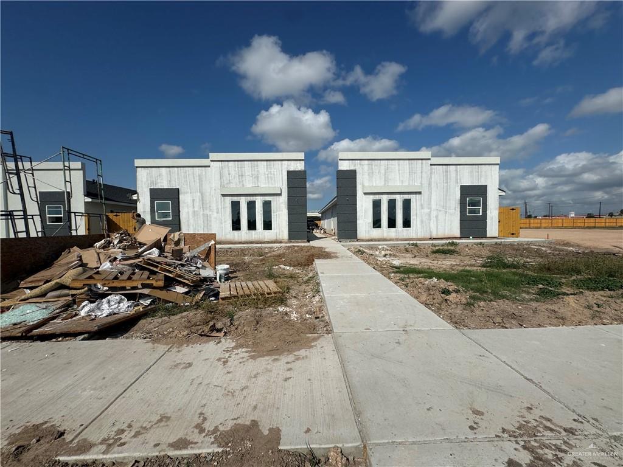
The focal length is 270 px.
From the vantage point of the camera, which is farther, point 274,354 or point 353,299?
point 353,299

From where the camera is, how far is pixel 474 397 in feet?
8.64

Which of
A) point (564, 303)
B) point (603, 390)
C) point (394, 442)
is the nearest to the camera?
point (394, 442)

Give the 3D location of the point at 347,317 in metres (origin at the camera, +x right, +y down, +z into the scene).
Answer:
(0.63, 1.48, 4.77)

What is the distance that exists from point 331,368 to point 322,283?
3.95m

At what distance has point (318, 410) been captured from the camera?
252 cm

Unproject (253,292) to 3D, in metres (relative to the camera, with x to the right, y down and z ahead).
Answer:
(-1.32, 1.34, 6.18)

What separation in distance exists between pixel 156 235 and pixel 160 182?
11.5 m

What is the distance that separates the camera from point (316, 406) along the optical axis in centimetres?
257

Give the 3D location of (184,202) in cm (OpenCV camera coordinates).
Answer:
(-903, -223, 1941)

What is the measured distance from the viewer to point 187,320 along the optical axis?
480 centimetres

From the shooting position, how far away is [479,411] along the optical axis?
2.46m

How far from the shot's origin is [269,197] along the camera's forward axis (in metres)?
19.5

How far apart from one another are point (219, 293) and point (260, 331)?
7.14ft

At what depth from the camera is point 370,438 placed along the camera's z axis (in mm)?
2170

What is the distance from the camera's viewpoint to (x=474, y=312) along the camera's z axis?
16.6ft

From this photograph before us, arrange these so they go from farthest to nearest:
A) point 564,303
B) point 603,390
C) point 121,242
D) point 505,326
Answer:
point 121,242 → point 564,303 → point 505,326 → point 603,390

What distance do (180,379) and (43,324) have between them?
3.42 metres

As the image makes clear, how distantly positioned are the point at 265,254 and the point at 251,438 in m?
12.5

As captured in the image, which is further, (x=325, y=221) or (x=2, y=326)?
(x=325, y=221)

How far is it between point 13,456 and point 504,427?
3897mm

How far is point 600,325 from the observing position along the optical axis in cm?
445

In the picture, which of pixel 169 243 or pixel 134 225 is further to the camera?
pixel 134 225
